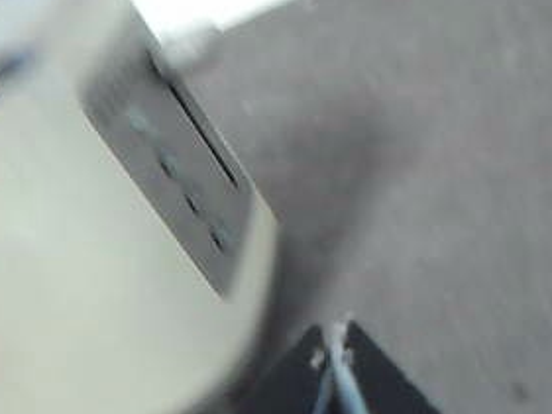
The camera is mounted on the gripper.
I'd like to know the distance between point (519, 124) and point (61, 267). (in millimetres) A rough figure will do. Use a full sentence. As the crow flies, point (519, 124) to point (61, 267) is 249 millimeters.
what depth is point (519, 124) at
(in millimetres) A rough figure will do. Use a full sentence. Point (519, 124) is at a depth of 461 millimeters.
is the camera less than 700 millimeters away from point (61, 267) Yes.
